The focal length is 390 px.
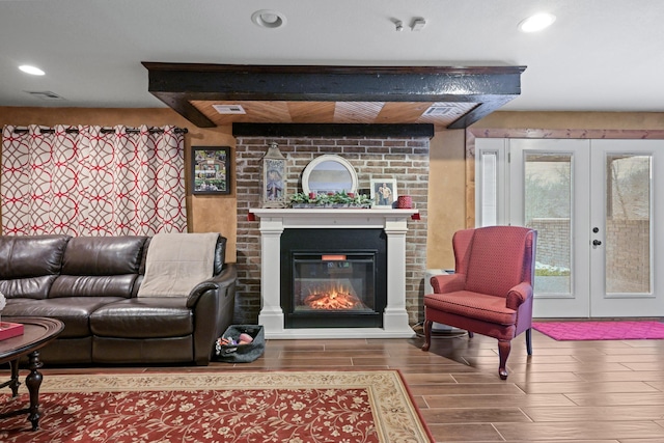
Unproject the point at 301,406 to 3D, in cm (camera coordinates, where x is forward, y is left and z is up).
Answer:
(224, 18, -106)

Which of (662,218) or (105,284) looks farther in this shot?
(662,218)

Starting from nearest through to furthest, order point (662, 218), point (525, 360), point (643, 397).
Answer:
1. point (643, 397)
2. point (525, 360)
3. point (662, 218)

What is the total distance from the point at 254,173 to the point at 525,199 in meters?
2.85

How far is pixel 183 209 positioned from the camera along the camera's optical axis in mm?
3902

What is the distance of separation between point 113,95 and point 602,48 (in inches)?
153

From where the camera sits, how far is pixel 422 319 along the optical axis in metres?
3.98

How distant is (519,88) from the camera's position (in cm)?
290

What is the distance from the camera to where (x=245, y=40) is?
8.02 feet

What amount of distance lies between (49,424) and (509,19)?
3320 mm

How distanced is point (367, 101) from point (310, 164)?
108cm

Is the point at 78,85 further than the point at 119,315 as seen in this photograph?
Yes

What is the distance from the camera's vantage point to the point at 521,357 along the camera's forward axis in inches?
121

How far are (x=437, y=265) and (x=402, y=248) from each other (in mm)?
673

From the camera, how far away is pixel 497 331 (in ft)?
9.05

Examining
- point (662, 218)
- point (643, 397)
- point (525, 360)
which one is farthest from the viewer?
point (662, 218)

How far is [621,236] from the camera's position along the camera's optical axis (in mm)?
4207

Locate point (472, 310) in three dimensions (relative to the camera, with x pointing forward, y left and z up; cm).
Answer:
(288, -104, -66)

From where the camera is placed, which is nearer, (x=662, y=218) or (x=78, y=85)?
(x=78, y=85)

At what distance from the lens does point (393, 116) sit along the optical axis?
11.9 ft

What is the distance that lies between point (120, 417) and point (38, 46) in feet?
7.79

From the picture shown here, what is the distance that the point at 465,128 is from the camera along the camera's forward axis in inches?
160

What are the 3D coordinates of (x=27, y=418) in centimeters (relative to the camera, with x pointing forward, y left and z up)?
(208, 162, -105)
